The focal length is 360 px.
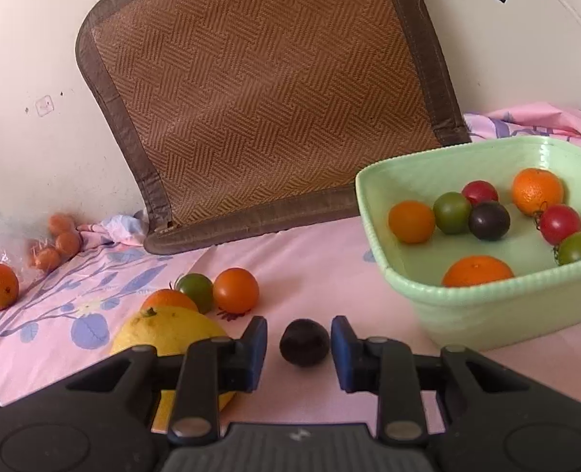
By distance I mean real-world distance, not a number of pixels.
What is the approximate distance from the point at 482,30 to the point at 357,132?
0.639 feet

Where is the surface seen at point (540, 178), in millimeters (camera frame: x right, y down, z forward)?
(177, -42, 207)

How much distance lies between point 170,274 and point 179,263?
0.058 feet

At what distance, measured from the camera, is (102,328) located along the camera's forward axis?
0.832ft

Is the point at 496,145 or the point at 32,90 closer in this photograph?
the point at 496,145

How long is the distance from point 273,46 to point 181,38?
0.340ft

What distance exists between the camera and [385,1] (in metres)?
0.291

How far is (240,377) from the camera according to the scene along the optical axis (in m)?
0.095

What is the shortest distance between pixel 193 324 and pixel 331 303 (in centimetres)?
9.1

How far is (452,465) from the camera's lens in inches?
1.67

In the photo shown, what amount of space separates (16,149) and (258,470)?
591mm

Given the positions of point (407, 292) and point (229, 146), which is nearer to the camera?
point (407, 292)

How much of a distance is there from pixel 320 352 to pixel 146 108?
1.137ft

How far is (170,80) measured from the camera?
359 millimetres

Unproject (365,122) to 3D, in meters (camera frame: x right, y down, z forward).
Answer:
(0.079, -0.120, 0.359)

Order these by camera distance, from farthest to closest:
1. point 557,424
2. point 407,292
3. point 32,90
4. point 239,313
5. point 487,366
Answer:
point 32,90
point 239,313
point 407,292
point 487,366
point 557,424

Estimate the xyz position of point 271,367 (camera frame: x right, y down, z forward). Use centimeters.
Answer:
(-1.0, 6.8, 17.7)

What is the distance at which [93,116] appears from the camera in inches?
15.63

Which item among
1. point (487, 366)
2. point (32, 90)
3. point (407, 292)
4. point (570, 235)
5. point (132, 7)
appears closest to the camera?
point (487, 366)

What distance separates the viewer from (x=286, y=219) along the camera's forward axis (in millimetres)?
336

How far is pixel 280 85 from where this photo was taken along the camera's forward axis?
1.134 feet

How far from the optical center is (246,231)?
1.123ft

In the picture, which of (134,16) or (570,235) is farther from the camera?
(134,16)
